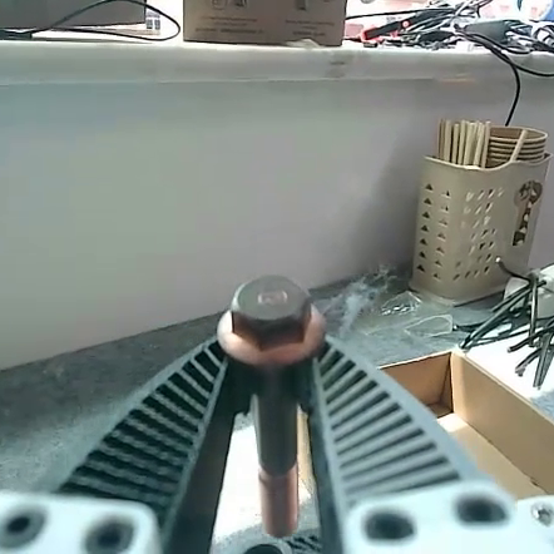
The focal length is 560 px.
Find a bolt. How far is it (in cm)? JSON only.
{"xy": [270, 308], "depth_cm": 11.2}
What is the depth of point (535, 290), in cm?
59.8
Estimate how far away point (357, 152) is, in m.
0.633
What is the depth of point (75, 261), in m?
0.496
